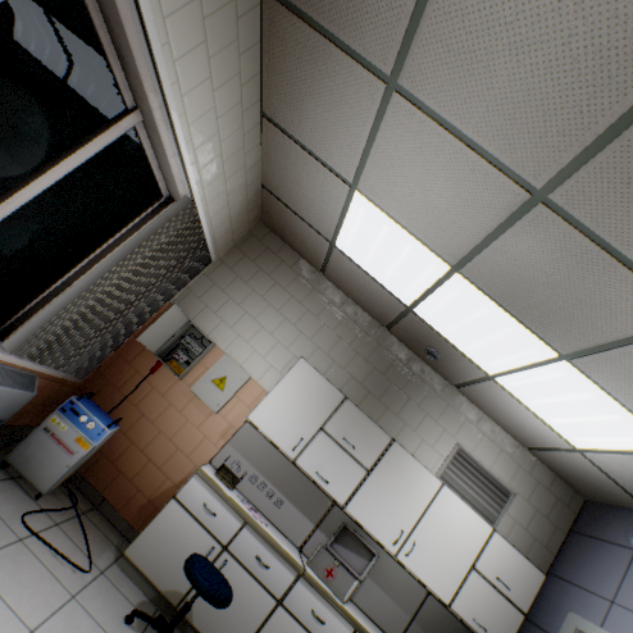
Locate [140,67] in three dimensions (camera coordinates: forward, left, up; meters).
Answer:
(2.06, 0.91, 1.29)

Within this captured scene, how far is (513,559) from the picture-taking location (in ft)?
12.7

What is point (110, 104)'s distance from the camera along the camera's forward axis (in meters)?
2.33

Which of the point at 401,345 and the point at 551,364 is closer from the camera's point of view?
the point at 551,364

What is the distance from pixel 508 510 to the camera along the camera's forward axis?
4.41m

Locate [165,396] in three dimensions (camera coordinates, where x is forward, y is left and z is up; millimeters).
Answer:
(4287, 1565, -825)

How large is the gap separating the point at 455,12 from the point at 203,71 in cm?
150

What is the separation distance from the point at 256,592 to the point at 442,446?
2.31 meters

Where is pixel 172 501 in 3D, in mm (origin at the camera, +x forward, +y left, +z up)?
(3511, 1215, -1554)

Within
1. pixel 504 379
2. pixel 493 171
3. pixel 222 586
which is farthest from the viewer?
pixel 504 379

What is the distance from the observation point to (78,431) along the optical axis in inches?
129

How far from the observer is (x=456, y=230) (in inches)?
108

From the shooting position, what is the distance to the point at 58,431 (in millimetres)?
3241

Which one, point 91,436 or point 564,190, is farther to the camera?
point 91,436

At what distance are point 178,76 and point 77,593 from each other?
3.29 metres

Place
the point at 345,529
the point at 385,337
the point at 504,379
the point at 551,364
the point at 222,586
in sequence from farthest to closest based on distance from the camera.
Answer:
the point at 385,337, the point at 345,529, the point at 504,379, the point at 551,364, the point at 222,586

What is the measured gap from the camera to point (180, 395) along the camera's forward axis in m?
4.31

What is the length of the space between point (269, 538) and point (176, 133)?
317 cm

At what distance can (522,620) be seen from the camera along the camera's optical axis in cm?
375

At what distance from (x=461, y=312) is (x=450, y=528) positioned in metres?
2.05

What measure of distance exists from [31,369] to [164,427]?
4.49 feet

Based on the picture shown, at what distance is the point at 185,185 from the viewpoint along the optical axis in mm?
3090
